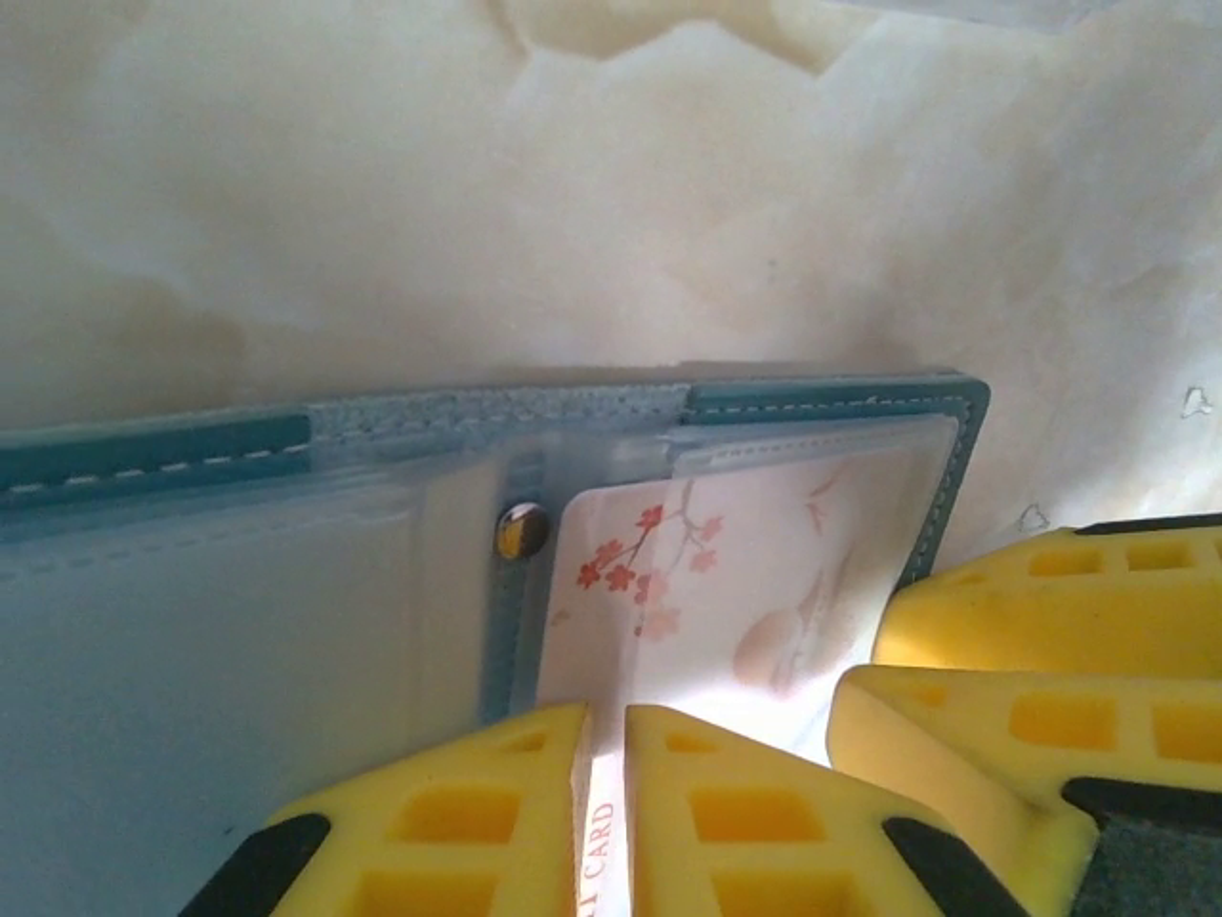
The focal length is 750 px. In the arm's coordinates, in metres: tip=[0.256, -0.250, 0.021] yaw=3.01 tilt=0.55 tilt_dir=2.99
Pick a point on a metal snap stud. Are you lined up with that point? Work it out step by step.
Metal snap stud: at (518, 530)
Going straight down, the gripper lands at: (595, 727)
Gap right in the picture ~ -0.009 m
Gap up in the picture ~ 0.031 m
Picture right, in the arm's axes = (cos(yaw), sin(yaw)) = (cos(3.01), sin(3.01)) = (-0.991, 0.131)
Picture up, in the arm's axes = (-sin(yaw), cos(yaw)) = (-0.131, -0.991)
Move = gap right * picture right + gap up * picture up = -0.009 * (-0.991, 0.131) + 0.031 * (-0.131, -0.991) = (0.005, -0.032) m
Target = tip + move = (0.256, -0.250) + (0.005, -0.032) = (0.261, -0.282) m
Distance to move = sqrt(0.005**2 + (-0.032)**2) = 0.032 m
Lined up (within 0.02 m)? 0.032 >= 0.02, so no
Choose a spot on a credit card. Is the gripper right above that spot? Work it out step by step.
Credit card: at (736, 575)
Going straight down, the gripper lands at: (595, 727)
Gap right in the picture ~ 0.021 m
Gap up in the picture ~ 0.016 m
Picture right, in the arm's axes = (cos(yaw), sin(yaw)) = (cos(3.01), sin(3.01)) = (-0.991, 0.131)
Picture up, in the arm's axes = (-sin(yaw), cos(yaw)) = (-0.131, -0.991)
Move = gap right * picture right + gap up * picture up = 0.021 * (-0.991, 0.131) + 0.016 * (-0.131, -0.991) = (-0.023, -0.013) m
Target = tip + move = (0.256, -0.250) + (-0.023, -0.013) = (0.233, -0.263) m
Distance to move = sqrt((-0.023)**2 + (-0.013)**2) = 0.026 m
Lined up (within 0.02 m)? 0.026 >= 0.02, so no
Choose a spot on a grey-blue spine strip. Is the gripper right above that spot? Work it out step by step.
Grey-blue spine strip: at (499, 409)
Going straight down, the gripper lands at: (595, 727)
Gap right in the picture ~ -0.009 m
Gap up in the picture ~ 0.043 m
Picture right, in the arm's axes = (cos(yaw), sin(yaw)) = (cos(3.01), sin(3.01)) = (-0.991, 0.131)
Picture up, in the arm's axes = (-sin(yaw), cos(yaw)) = (-0.131, -0.991)
Move = gap right * picture right + gap up * picture up = -0.009 * (-0.991, 0.131) + 0.043 * (-0.131, -0.991) = (0.003, -0.044) m
Target = tip + move = (0.256, -0.250) + (0.003, -0.044) = (0.259, -0.294) m
Distance to move = sqrt(0.003**2 + (-0.044)**2) = 0.044 m
Lined up (within 0.02 m)? 0.044 >= 0.02, so no
